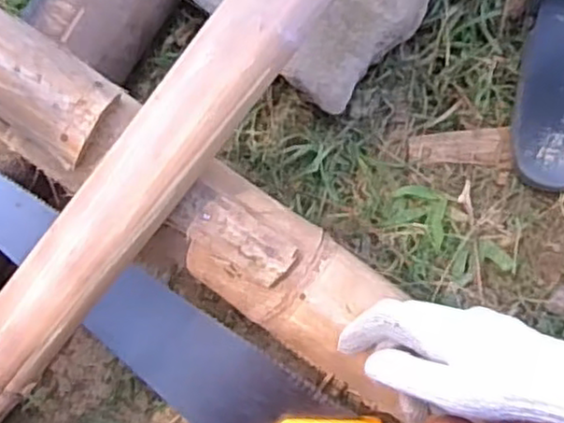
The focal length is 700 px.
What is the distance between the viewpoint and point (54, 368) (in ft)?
2.180

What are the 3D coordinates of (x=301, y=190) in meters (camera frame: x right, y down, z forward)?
(0.017, -0.020, 0.655)

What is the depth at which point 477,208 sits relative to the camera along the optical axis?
0.663 meters

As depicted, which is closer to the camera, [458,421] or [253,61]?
[253,61]

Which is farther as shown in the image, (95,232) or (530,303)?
(530,303)

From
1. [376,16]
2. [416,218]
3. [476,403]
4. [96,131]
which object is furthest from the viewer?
[416,218]

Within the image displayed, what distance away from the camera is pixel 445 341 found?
0.480 m

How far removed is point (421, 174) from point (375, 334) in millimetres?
210

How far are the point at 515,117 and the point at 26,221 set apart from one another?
0.438 meters

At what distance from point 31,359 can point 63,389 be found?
0.699ft

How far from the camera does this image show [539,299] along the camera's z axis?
66.2 cm

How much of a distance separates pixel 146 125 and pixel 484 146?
1.119 feet

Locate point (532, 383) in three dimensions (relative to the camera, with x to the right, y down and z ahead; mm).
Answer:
(156, 108, 443)

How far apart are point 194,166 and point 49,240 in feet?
0.371

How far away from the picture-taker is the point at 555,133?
0.639 m

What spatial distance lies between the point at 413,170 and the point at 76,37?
1.060 ft

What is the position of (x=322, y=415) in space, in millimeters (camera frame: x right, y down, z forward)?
(37, 185, 631)

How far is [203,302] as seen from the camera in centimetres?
65.2

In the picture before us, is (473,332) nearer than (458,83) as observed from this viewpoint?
Yes

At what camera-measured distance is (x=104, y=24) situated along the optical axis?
1.962ft

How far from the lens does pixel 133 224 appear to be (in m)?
0.466

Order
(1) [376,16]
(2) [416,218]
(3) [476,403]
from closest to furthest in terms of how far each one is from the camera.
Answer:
(3) [476,403] → (1) [376,16] → (2) [416,218]

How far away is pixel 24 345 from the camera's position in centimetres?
46.9
